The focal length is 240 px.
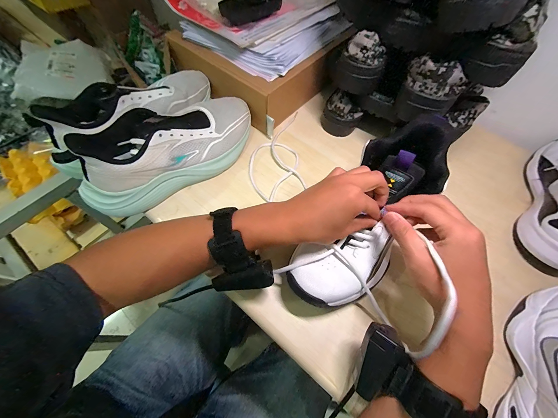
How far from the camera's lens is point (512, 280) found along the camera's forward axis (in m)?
0.35

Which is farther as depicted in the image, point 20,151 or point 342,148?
point 20,151

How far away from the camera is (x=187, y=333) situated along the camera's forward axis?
0.48 m

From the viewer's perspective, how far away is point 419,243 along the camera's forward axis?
0.765 feet

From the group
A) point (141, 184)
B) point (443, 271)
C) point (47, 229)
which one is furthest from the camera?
point (47, 229)

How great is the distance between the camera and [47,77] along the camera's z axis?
2.447 ft

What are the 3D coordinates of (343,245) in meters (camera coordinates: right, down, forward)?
(0.080, 0.045, 0.292)

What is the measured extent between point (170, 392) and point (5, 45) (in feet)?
4.57

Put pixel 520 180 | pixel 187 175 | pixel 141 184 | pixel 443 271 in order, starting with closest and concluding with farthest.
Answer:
pixel 443 271 → pixel 141 184 → pixel 187 175 → pixel 520 180

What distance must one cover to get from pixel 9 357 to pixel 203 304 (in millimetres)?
334

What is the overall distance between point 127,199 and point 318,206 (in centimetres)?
26.6

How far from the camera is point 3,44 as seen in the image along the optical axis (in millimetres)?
914

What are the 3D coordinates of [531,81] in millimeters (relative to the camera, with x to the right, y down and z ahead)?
(488, -248, 455)

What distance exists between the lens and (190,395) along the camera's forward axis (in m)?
0.44

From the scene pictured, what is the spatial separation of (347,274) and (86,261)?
11.15 inches

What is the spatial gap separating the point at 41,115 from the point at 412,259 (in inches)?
17.88

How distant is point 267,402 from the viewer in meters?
0.44

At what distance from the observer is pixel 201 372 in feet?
1.54

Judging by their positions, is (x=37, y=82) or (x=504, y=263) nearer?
(x=504, y=263)

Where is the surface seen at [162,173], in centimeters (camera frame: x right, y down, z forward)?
(-16.7, -5.1, 33.8)

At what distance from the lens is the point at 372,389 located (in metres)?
0.23

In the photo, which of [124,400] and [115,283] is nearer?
[115,283]

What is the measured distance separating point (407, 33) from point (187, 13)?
0.39m
